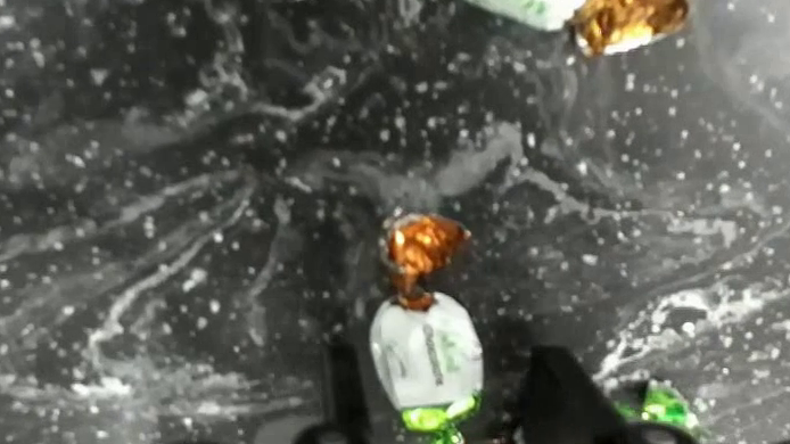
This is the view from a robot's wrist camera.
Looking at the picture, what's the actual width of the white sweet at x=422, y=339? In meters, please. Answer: around 0.021 metres
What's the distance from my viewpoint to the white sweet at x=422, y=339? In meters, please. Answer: around 0.164 metres
